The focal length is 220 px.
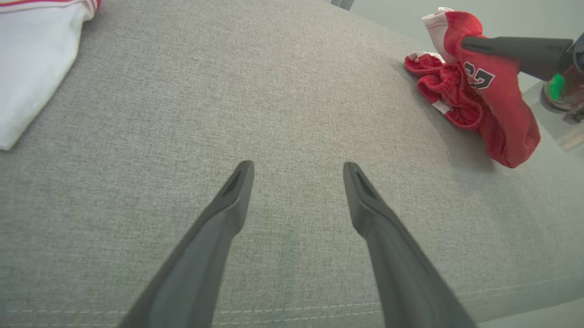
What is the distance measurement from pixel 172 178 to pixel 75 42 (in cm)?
12.5

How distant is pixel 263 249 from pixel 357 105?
0.544ft

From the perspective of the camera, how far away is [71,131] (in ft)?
0.433

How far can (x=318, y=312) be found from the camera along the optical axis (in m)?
0.143

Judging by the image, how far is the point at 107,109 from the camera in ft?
0.476

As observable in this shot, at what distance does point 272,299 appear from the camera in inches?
5.39

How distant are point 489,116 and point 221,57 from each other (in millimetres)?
293

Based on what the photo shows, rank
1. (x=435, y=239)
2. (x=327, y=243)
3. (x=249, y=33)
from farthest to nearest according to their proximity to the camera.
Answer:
(x=249, y=33)
(x=435, y=239)
(x=327, y=243)

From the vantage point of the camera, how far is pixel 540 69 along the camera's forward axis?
18.3 cm

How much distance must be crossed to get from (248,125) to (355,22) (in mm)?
298

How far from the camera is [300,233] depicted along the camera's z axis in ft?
0.510

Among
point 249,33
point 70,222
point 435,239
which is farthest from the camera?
point 249,33

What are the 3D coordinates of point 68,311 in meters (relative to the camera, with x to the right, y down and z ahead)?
(-0.113, 0.078, 0.102)

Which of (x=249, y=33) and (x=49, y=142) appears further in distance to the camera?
(x=249, y=33)

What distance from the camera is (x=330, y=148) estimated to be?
0.191 meters

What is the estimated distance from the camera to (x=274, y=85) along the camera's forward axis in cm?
20.4

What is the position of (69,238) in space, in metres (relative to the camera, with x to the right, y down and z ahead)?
(-0.120, 0.044, 0.113)

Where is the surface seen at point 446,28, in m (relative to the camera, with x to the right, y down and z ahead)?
(0.167, -0.140, 0.235)

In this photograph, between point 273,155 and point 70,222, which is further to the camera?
point 273,155

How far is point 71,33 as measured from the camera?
149mm

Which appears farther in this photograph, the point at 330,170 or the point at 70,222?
the point at 330,170

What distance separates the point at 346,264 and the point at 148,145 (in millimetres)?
159

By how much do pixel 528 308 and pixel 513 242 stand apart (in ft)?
0.219
